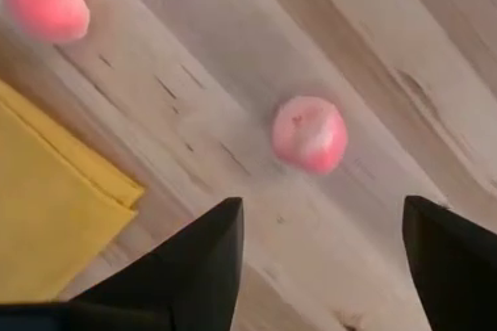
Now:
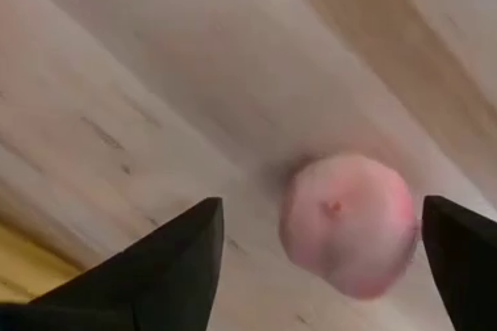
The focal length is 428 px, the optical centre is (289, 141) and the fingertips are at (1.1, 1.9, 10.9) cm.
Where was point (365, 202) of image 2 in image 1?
[315, 118]
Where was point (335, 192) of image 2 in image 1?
[300, 112]
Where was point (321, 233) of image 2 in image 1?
[291, 133]
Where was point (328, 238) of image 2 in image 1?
[294, 135]
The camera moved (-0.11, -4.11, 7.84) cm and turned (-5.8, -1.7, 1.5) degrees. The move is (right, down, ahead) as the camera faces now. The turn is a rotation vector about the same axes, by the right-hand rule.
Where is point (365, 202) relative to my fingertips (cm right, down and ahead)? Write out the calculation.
Same point in image 1: (315, 118)
Lens distortion: small
With the camera's turn undone = (315, 118) rotated by (5.8, 1.7, -1.5) degrees = (327, 73)
Disparity in y = 73 − 202 = -129 px
Pixels from centre = 73 − 141 = -68 px
Depth = (focal length × move down − pixels from centre × move ahead) ÷ disparity = (428 × (-4.11) − (-68) × 7.84) ÷ (-129) = (-1759.08 − (-533.12)) ÷ (-129) = -1225.96 ÷ (-129) = 9.5 cm
Right of the camera = (x − centre x) × depth ÷ focal length = (365 − 289) × 9.5 ÷ 428 = 1.7 cm
Down from the camera = (y − centre y) × depth ÷ focal length = (202 − 141) × 9.5 ÷ 428 = 1.4 cm
Offset = (right, down, depth) − fingertips = (1.7, 1.4, 9.5) − (1.1, 1.9, 10.9) = (0.6, -0.5, -1.4) cm
Would the fingertips close on that exact spot? yes
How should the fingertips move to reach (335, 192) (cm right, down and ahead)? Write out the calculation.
Same point in image 1: (300, 112)
Lens distortion: small
With the camera's turn undone = (300, 112) rotated by (5.8, 1.7, -1.5) degrees = (312, 68)
Disparity in y = 68 − 192 = -124 px
Pixels from centre = 68 − 141 = -73 px
Depth = (focal length × move down − pixels from centre × move ahead) ÷ disparity = (428 × (-4.11) − (-73) × 7.84) ÷ (-124) = (-1759.08 − (-572.32)) ÷ (-124) = -1186.76 ÷ (-124) = 9.6 cm
Right of the camera = (x − centre x) × depth ÷ focal length = (335 − 289) × 9.6 ÷ 428 = 1.0 cm
Down from the camera = (y − centre y) × depth ÷ focal length = (192 − 141) × 9.6 ÷ 428 = 1.1 cm
Offset = (right, down, depth) − fingertips = (1.0, 1.1, 9.6) − (1.1, 1.9, 10.9) = (-0.1, -0.8, -1.3) cm
Would the fingertips close on that exact spot? maybe
